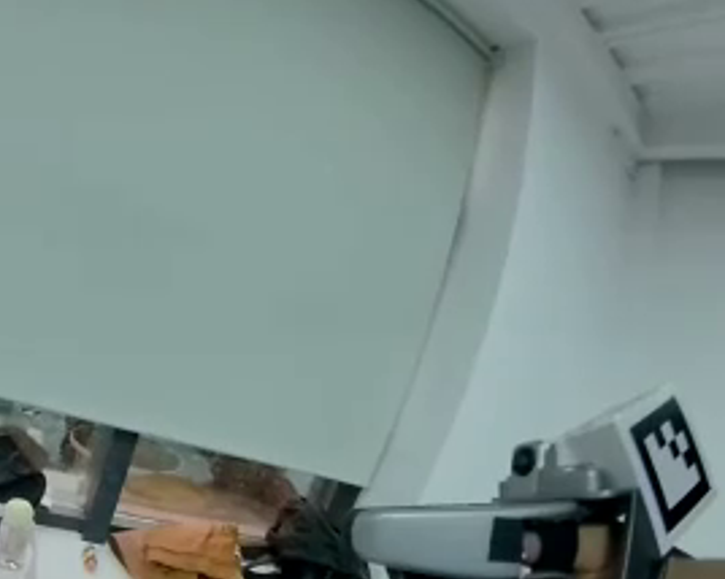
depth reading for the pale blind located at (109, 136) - 91.2cm.
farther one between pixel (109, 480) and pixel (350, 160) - Pixel (350, 160).
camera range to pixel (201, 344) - 104.4cm.
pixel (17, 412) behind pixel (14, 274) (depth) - 16.5cm.
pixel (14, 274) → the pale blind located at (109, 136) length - 42.8cm.
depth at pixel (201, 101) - 107.4cm.
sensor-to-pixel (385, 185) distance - 146.0cm.
